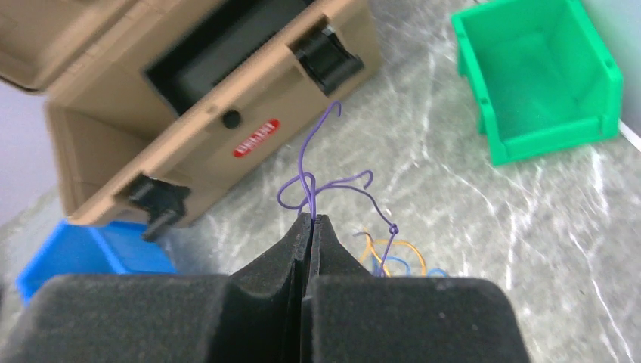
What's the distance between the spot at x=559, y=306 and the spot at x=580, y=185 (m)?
Best guess: 0.132 m.
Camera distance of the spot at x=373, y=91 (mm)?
The camera is 483 mm from the spot at x=373, y=91.
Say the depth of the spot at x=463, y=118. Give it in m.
Around 0.424 m.
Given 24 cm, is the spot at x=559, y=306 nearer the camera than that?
No
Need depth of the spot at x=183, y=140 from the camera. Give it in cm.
Roughly 35.1 cm from the viewpoint.
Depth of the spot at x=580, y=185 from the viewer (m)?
The camera is 0.355 m from the spot at x=580, y=185.
